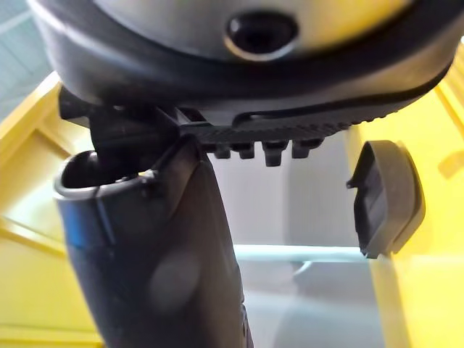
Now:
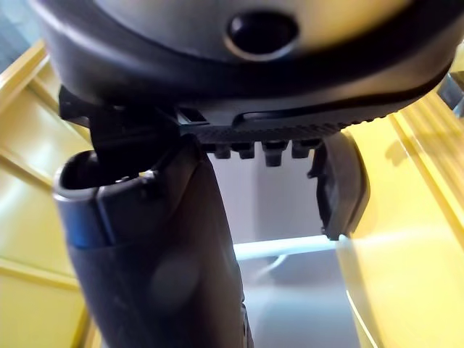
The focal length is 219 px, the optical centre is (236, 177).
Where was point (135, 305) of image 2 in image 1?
on the gripper
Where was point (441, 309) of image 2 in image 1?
out of view
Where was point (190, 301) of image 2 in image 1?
on the gripper
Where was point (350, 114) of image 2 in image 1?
on the gripper
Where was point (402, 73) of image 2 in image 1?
on the gripper
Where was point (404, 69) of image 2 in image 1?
on the gripper
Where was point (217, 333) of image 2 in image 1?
on the gripper
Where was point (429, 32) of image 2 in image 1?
on the gripper
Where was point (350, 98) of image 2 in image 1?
on the gripper
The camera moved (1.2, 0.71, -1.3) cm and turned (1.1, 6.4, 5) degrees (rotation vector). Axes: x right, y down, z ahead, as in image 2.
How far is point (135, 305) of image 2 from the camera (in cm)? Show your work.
Same point in image 1: it moves with the camera, so can't triangulate
Depth by eye ~ 5.9 cm
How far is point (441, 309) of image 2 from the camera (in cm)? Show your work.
Same point in image 1: out of view, so can't triangulate
Depth by eye ~ 16.7 cm
